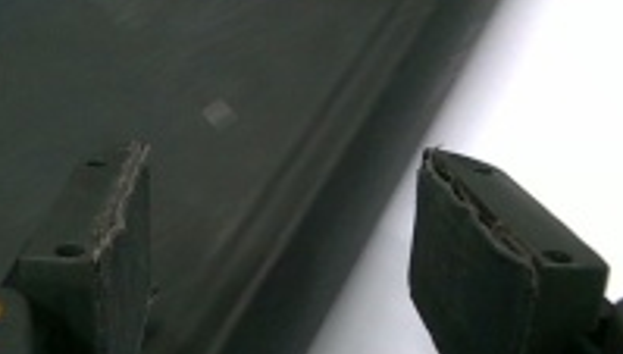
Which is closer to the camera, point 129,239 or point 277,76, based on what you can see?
point 129,239

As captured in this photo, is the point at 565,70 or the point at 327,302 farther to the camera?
the point at 565,70

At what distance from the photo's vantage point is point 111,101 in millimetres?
165

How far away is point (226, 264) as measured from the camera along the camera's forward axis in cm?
13.7

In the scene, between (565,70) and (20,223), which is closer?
(20,223)

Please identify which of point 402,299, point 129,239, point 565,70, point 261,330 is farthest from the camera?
point 565,70

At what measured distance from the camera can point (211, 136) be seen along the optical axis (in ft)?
0.514

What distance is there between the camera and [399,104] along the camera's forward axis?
16.8 cm

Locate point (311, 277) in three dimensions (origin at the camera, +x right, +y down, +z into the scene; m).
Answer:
(0.000, 0.021, 0.146)

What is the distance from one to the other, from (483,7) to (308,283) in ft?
0.331

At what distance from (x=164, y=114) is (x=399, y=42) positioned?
0.060 metres

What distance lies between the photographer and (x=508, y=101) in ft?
0.676

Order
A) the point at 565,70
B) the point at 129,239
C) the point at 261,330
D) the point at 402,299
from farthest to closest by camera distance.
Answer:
the point at 565,70, the point at 402,299, the point at 261,330, the point at 129,239

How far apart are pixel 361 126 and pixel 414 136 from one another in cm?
2.4

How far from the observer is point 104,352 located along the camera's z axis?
7.2 cm

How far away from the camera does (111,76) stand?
17.0 centimetres

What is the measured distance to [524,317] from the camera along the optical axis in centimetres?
7.5

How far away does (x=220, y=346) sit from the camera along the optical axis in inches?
5.01

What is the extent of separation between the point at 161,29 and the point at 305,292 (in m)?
0.082

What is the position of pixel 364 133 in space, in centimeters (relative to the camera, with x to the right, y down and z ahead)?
(1.2, -1.0, 15.8)

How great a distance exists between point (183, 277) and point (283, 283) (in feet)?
0.067

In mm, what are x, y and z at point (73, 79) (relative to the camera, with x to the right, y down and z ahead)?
(-62, -25, 170)
